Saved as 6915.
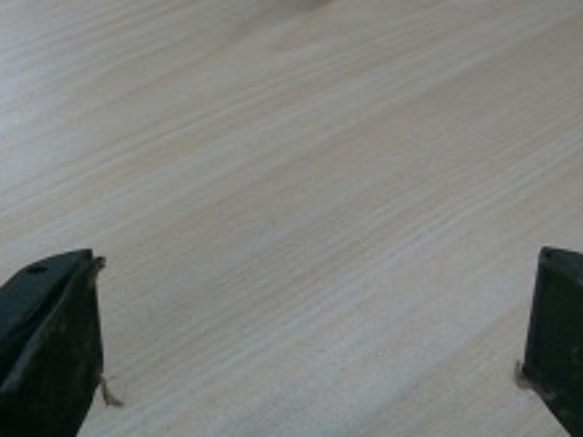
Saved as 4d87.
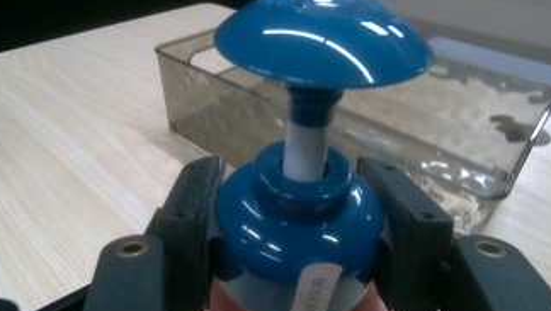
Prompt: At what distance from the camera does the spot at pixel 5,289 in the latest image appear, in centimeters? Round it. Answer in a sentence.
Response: The spot at pixel 5,289 in the latest image sits 20 cm from the camera.

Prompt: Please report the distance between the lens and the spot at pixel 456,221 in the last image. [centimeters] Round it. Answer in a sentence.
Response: The spot at pixel 456,221 in the last image has a depth from the camera of 19 cm.

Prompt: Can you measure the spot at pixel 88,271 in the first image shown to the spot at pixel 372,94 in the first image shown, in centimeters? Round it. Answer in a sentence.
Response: Measured point to point, the spot at pixel 88,271 in the first image shown and the spot at pixel 372,94 in the first image shown are 15 cm apart.

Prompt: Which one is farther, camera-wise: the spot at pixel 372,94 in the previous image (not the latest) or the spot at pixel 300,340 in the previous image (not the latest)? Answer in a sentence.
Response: Seen from the camera, of the spot at pixel 372,94 in the previous image (not the latest) and the spot at pixel 300,340 in the previous image (not the latest) the further one is the spot at pixel 372,94 in the previous image (not the latest).

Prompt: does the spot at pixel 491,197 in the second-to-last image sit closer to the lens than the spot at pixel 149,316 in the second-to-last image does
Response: nope

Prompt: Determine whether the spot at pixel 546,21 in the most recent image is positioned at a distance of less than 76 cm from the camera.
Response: nope

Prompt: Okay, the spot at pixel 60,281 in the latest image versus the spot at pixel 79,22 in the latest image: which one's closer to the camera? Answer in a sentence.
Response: For the spot at pixel 60,281 in the latest image versus the spot at pixel 79,22 in the latest image, closer to the camera is the spot at pixel 60,281 in the latest image.

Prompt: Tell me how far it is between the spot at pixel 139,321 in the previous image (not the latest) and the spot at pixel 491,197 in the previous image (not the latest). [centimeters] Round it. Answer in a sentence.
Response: distance from the spot at pixel 139,321 in the previous image (not the latest) to the spot at pixel 491,197 in the previous image (not the latest) is roughly 12 cm

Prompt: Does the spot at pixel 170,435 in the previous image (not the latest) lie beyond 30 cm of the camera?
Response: nope

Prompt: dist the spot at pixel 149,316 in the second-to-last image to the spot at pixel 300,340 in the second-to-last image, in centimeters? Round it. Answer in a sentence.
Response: A string stretched from the spot at pixel 149,316 in the second-to-last image to the spot at pixel 300,340 in the second-to-last image would measure 4 cm.

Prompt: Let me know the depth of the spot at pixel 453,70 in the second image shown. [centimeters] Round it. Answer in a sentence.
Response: The depth of the spot at pixel 453,70 in the second image shown is 31 cm.

